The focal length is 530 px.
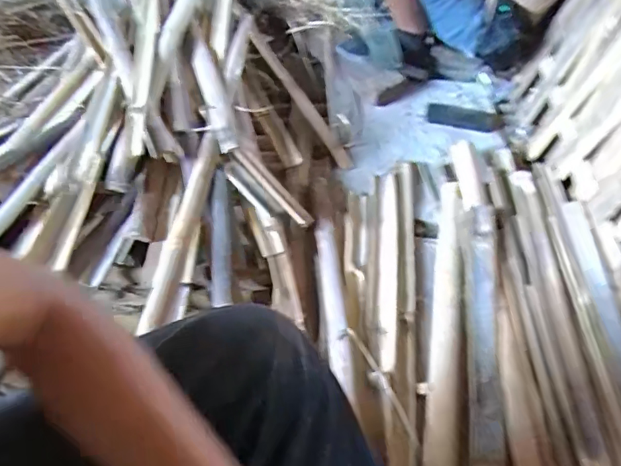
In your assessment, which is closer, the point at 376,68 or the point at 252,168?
the point at 252,168

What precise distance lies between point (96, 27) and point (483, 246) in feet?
3.736

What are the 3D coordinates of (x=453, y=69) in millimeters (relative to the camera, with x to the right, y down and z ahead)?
(402, -461, 1500)

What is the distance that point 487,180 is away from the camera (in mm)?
1151

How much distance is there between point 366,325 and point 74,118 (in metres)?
0.757

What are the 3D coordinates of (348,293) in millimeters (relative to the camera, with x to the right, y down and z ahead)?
(69, 110, 968)

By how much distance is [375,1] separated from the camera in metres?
1.606

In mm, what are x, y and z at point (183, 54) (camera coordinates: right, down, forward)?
(-334, -468, 1376)

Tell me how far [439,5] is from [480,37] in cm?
14.0

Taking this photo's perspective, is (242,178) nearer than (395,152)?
Yes

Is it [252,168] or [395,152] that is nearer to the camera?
[252,168]

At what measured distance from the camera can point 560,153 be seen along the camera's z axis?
118.5 centimetres

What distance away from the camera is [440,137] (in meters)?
1.341

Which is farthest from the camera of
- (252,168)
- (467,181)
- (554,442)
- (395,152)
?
(395,152)

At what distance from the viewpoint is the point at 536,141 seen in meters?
1.288

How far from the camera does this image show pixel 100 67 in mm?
1227

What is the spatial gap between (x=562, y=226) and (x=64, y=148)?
3.241ft

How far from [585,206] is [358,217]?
1.446 feet

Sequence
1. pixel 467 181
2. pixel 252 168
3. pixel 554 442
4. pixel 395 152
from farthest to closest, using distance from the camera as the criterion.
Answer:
pixel 395 152 > pixel 467 181 > pixel 252 168 > pixel 554 442

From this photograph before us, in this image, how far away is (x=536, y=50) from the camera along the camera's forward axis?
4.769 feet

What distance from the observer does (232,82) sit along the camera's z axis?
4.132ft

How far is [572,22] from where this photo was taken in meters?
1.326

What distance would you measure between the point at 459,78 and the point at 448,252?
28.16 inches
